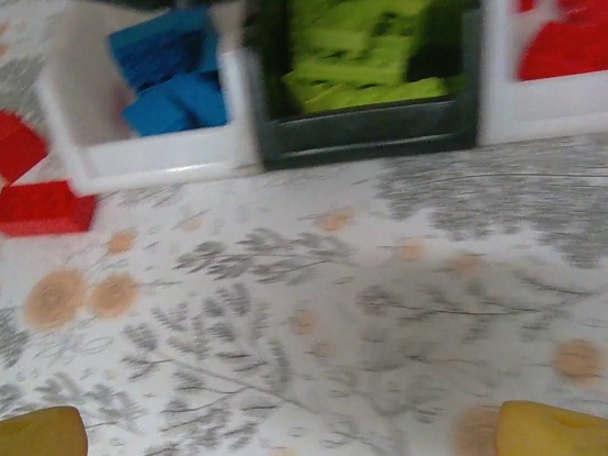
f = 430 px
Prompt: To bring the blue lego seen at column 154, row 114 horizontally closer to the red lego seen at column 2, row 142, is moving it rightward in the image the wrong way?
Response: yes

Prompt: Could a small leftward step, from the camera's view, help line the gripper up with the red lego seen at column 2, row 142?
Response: yes

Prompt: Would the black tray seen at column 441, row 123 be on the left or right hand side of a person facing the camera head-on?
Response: left

